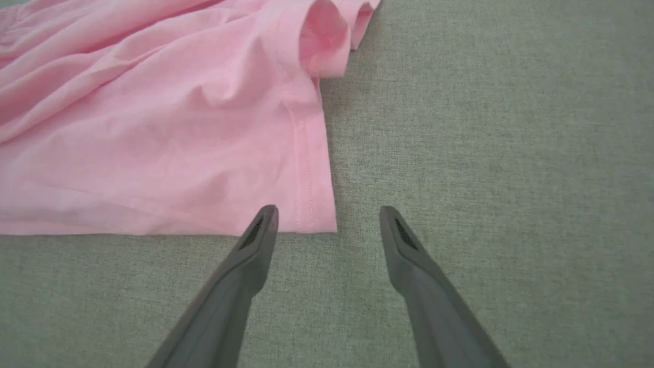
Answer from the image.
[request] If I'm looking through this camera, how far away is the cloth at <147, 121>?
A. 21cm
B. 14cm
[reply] B
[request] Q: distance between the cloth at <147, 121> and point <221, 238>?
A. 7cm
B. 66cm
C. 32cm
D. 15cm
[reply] A
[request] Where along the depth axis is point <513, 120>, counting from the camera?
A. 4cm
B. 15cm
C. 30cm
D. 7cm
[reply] B
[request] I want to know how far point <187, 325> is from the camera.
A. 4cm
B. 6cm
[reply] B
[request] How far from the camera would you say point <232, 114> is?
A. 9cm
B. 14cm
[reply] B
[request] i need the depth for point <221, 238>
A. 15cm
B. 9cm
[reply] A
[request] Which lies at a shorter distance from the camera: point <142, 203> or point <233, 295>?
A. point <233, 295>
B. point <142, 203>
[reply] A
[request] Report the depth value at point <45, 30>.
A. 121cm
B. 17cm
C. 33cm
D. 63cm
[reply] B
